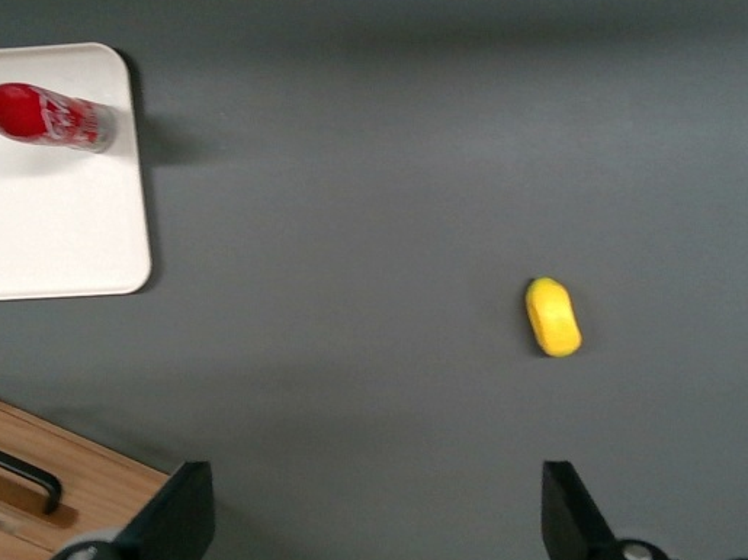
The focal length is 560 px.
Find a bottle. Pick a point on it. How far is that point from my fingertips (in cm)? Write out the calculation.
Where the fingertips would meet: at (371, 472), depth: about 15.5 cm
Bottle: at (29, 113), depth: about 48.1 cm
Ahead = object depth - fingertip depth = 48.1 - 15.5 = 32.6 cm
Right of the fingertips: about -31.7 cm
Down from the fingertips: about -19.8 cm
Straight-line distance = sqrt(ahead^2 + right^2 + down^2) = sqrt(32.6^2 + (-31.7)^2 + (-19.8)^2) = 49.6 cm
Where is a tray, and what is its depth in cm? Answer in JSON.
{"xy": [37, 221], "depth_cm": 61.9}
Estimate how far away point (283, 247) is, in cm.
61.8
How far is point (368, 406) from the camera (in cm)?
64.3
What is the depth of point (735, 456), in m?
0.643
